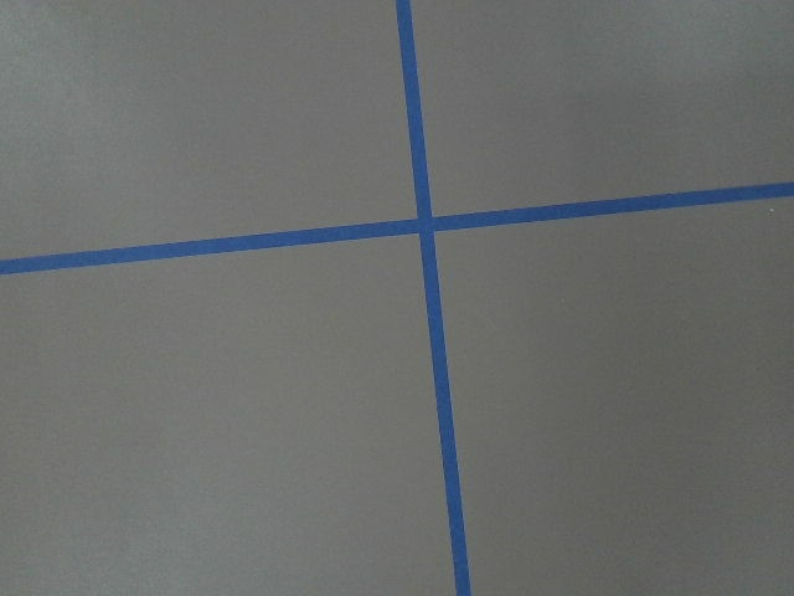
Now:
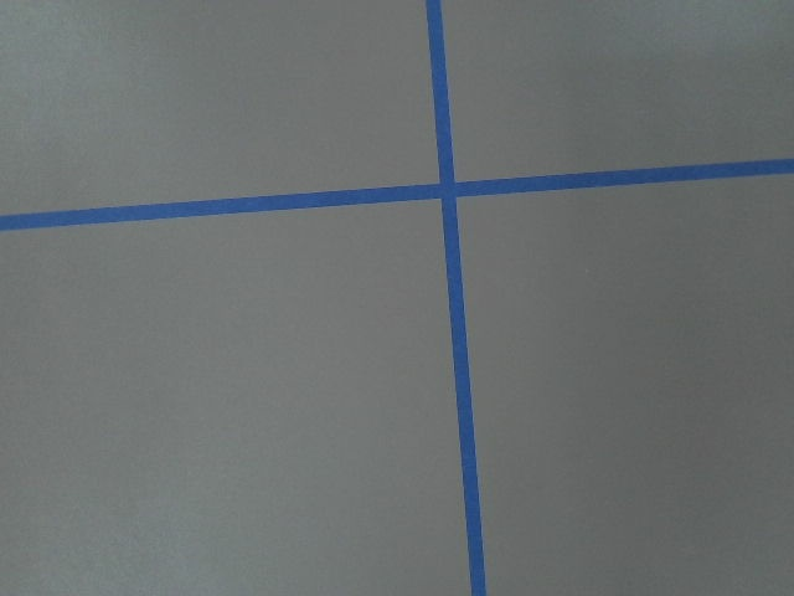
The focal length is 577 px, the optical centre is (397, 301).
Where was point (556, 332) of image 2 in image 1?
[536, 360]
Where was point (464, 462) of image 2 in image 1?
[449, 491]
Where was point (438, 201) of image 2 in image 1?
[416, 236]
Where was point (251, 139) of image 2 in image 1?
[233, 180]
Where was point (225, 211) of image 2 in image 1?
[209, 251]
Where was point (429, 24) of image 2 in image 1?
[404, 63]
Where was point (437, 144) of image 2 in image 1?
[414, 180]
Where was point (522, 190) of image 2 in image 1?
[499, 223]
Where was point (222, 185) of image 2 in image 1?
[206, 226]
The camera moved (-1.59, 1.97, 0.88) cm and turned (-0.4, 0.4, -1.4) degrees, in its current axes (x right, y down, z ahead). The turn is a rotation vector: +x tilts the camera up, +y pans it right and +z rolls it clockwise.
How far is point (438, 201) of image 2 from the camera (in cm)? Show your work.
Match in image 1: (416, 236)
Lens distortion: small
Without the rotation = (416, 236) rotated by (0.4, -0.4, 1.4) degrees = (414, 232)
Parallax in y = 232 - 201 = 31 px
Pixels from centre = 232 - 301 = -69 px
Depth = (focal length * move down - pixels from centre * move ahead) / parallax = (577 * 1.97 - (-69) * 0.88) / 31 = (1136.69 - (-60.72)) / 31 = 1197.41 / 31 = 38.6 cm
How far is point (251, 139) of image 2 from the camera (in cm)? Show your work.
Match in image 1: (233, 180)
Lens distortion: small
Without the rotation = (233, 180) rotated by (0.4, -0.4, 1.4) degrees = (231, 172)
Parallax in y = 172 - 139 = 33 px
Pixels from centre = 172 - 301 = -129 px
Depth = (focal length * move down - pixels from centre * move ahead) / parallax = (577 * 1.97 - (-129) * 0.88) / 33 = (1136.69 - (-113.52)) / 33 = 1250.21 / 33 = 37.9 cm
